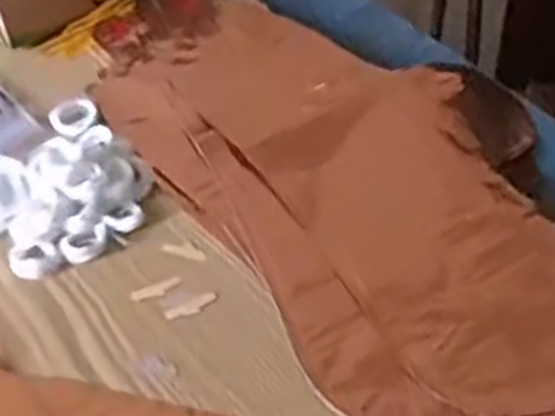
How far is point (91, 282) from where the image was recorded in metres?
0.483

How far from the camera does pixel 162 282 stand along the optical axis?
481 millimetres

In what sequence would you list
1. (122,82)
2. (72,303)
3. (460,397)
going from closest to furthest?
1. (460,397)
2. (72,303)
3. (122,82)

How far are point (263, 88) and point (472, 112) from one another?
0.142m

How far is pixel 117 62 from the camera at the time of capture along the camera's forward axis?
0.598 metres

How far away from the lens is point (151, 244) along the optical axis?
499 mm

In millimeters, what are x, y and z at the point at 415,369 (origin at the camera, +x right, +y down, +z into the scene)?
(69, 80, 427)

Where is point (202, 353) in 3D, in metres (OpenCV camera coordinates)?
(-0.038, 0.074, 0.449)

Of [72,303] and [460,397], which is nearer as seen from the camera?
[460,397]

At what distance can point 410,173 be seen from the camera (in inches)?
20.24

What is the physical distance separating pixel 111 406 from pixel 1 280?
4.09 inches

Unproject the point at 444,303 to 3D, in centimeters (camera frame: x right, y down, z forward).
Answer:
(8.9, 5.0, 45.2)

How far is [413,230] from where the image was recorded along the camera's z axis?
1.603 feet

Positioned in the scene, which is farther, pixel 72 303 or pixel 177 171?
pixel 177 171

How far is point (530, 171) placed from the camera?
1.714 ft

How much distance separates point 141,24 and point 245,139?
0.467 ft

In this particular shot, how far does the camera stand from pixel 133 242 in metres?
0.501

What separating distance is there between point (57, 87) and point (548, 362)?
0.365 metres

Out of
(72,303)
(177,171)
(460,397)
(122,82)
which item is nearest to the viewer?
(460,397)

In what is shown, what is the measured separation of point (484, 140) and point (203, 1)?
9.34 inches

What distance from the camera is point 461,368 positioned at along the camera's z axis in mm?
425

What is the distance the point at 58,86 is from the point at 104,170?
0.370 feet

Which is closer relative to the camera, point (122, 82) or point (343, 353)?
point (343, 353)
